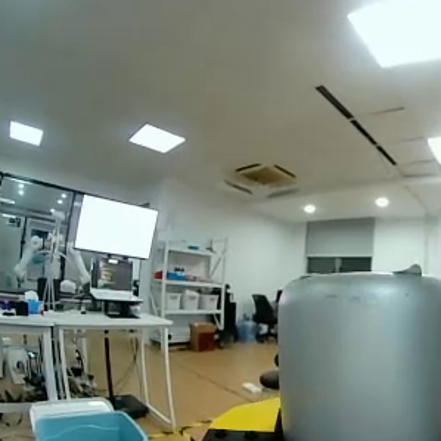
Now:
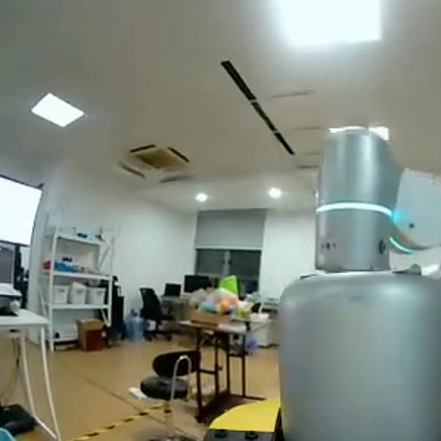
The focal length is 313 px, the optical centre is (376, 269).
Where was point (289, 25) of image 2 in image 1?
[373, 50]
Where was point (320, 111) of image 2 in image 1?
[415, 124]
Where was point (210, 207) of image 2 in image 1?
[318, 218]
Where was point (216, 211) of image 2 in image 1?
[324, 221]
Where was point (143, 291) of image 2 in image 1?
[256, 297]
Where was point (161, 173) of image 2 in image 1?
[267, 188]
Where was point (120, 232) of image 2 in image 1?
[230, 244]
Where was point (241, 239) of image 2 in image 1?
[351, 247]
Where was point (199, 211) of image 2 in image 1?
[308, 222]
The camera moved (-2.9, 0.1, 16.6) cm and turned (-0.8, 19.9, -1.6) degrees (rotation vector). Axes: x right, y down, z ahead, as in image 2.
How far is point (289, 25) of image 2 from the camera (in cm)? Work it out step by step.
Same point in image 1: (373, 50)
Lens distortion: too large to triangulate
Depth ≈ 142.7 cm
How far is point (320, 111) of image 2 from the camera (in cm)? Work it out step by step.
Same point in image 1: (415, 124)
Lens distortion: too large to triangulate
Depth ≈ 258.5 cm
